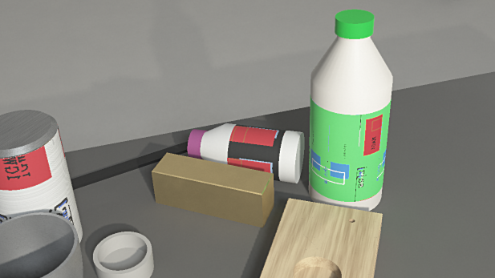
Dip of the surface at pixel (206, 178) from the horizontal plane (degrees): 2
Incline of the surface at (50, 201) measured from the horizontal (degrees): 90
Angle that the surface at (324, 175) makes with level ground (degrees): 90
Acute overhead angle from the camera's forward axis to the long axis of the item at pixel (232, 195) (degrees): 69
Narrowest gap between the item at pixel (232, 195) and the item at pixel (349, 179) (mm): 36
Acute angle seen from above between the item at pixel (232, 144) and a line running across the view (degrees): 15
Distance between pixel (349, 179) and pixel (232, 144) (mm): 115
